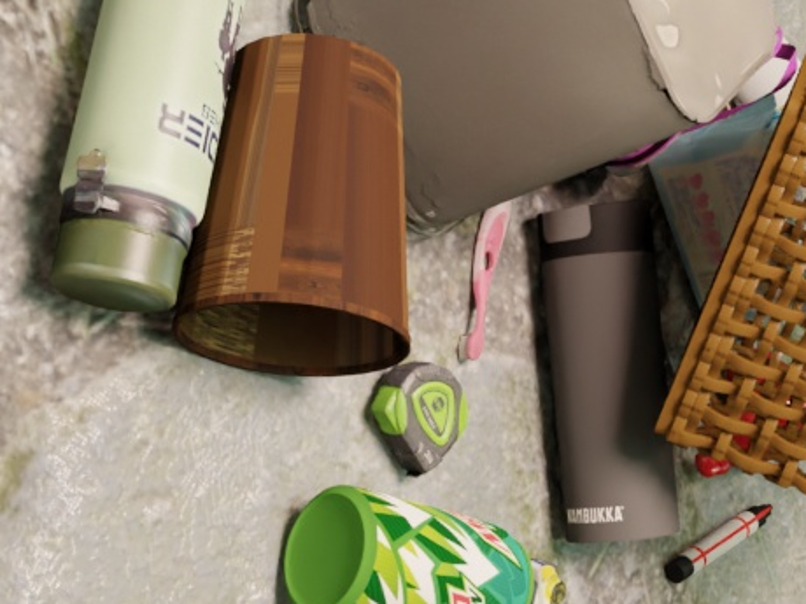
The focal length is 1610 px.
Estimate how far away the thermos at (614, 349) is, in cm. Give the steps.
Edge pixels: (588, 203), (618, 542)
Actual span across the line of sight ≈ 24.4 cm
Span in pixels = √((618 - 588)² + (542 - 203)²) = 340 px
Depth = focal length × actual span / span in pixels = 1610 × 24.4 / 340 = 115.5 cm
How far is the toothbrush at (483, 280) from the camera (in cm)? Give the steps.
Edge pixels: (497, 204), (464, 363)
Actual span across the line of sight ≈ 11.3 cm
Span in pixels = √((497 - 464)² + (363 - 204)²) = 162 px
Depth = focal length × actual span / span in pixels = 1610 × 11.3 / 162 = 112.3 cm
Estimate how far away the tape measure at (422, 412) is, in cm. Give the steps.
Edge pixels: (383, 373), (440, 462)
Actual span across the line of sight ≈ 6.8 cm
Span in pixels = √((440 - 383)² + (462 - 373)²) = 106 px
Depth = focal length × actual span / span in pixels = 1610 × 6.8 / 106 = 103.3 cm
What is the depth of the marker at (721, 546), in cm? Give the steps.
Edge pixels: (665, 578), (771, 505)
Actual span across the line of sight ≈ 10.4 cm
Span in pixels = √((771 - 665)² + (578 - 505)²) = 129 px
Depth = focal length × actual span / span in pixels = 1610 × 10.4 / 129 = 129.8 cm
